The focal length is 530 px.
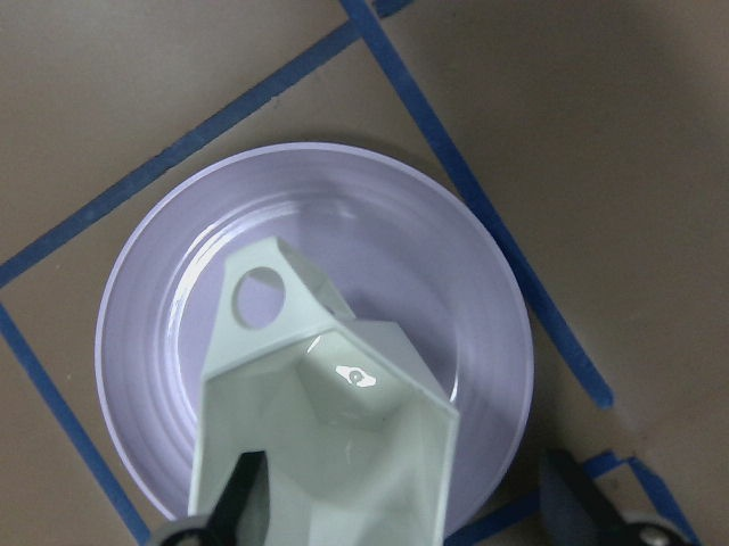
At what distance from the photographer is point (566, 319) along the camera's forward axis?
9.81 inches

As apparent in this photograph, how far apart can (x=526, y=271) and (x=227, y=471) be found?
158 millimetres

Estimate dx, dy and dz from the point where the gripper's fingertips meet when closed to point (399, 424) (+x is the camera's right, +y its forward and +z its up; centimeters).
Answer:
(0.2, 9.0, -1.4)

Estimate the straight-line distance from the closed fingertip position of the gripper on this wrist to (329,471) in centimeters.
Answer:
8.0

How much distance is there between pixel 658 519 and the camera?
253 millimetres

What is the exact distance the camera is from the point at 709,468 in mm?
249

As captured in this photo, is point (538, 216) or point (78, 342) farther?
point (78, 342)

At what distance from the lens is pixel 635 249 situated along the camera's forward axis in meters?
0.244

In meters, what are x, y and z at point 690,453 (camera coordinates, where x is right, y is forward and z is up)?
(0.153, 0.249, -0.086)

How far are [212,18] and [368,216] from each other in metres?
0.121

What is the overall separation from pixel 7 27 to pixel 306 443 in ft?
0.824

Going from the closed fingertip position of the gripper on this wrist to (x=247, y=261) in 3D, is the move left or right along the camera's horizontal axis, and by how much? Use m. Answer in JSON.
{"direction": "left", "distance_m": 0.053}

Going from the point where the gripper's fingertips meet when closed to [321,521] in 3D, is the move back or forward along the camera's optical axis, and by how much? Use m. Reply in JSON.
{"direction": "forward", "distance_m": 0.038}

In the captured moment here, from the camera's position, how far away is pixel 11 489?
28.2 cm

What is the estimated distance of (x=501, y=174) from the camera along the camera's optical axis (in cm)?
24.6

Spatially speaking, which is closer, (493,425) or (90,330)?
(493,425)

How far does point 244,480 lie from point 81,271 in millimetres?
188

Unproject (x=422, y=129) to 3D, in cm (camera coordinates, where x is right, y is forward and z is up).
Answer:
(2.5, 24.8, 6.7)

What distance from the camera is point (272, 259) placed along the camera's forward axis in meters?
0.174

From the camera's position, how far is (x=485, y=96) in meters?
0.244

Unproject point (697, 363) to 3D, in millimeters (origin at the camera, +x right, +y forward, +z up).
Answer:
(153, 246, -43)

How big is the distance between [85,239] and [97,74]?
0.082m

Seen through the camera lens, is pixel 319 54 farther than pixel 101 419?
No

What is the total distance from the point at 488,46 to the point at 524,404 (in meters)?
0.163

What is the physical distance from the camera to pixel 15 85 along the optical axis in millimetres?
262
